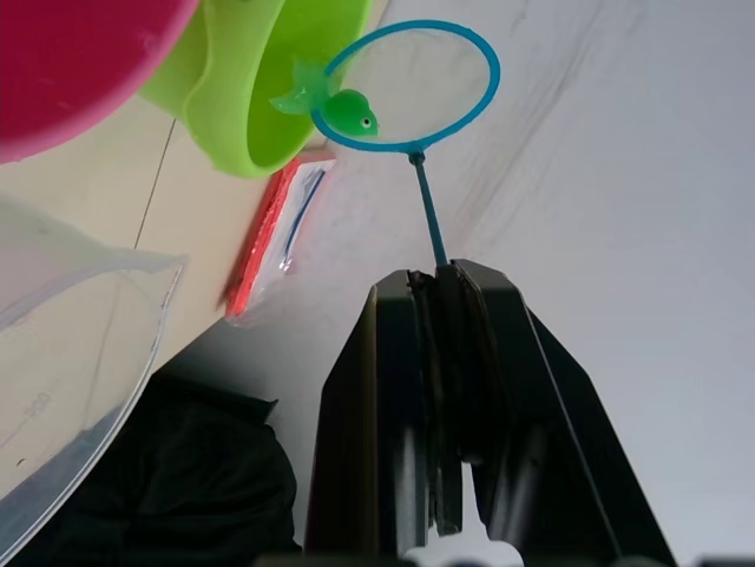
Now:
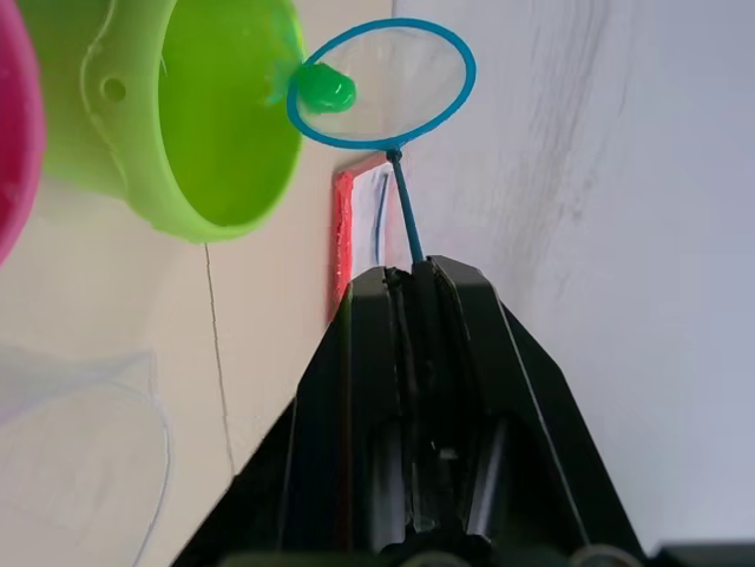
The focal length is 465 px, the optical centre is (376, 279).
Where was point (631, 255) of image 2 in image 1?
hidden
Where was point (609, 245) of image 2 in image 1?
hidden
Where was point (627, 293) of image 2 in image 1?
hidden
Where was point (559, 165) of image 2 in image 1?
[476, 212]
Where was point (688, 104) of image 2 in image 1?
[592, 199]
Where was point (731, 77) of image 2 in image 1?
[627, 190]
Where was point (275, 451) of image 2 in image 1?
on the gripper
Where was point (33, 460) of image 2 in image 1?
out of view
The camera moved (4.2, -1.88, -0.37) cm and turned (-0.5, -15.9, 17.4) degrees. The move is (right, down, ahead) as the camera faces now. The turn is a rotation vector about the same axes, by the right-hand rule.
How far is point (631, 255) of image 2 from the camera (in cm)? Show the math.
Same point in image 1: hidden, so can't triangulate
Depth ≈ 61.8 cm
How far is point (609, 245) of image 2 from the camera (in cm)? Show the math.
Same point in image 1: hidden, so can't triangulate
Depth ≈ 63.1 cm
